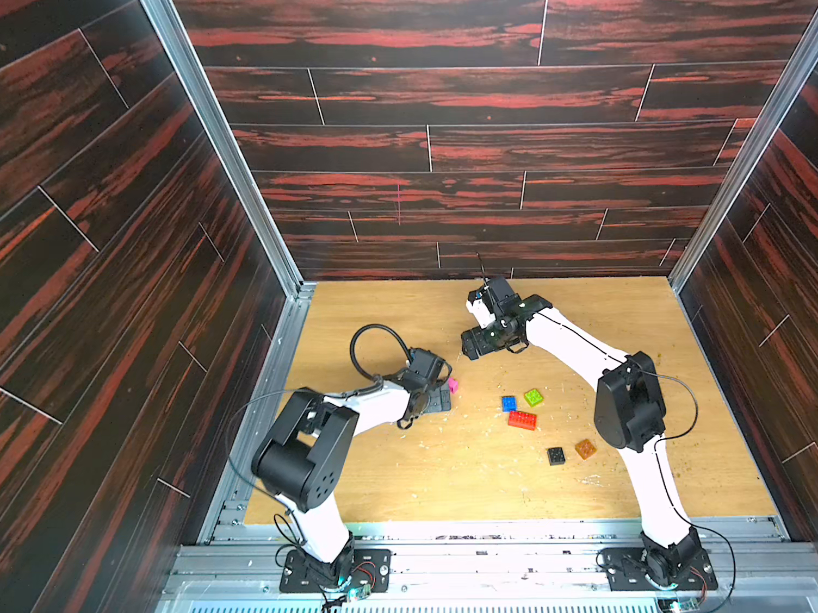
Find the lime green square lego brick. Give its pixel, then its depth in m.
(532, 396), 0.969 m
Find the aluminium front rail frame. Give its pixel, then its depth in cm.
(439, 567), 76.6 cm
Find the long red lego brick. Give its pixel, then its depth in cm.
(520, 419), 93.3 cm
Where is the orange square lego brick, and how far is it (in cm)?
(584, 448), 89.0 cm
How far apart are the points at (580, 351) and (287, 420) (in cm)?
42.9
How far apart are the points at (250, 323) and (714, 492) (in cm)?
116.2
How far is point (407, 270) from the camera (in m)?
1.23
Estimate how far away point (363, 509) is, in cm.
83.1
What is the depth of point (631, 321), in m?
1.14
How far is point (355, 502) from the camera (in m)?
0.84
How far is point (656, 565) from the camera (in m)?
0.66
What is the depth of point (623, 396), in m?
0.57
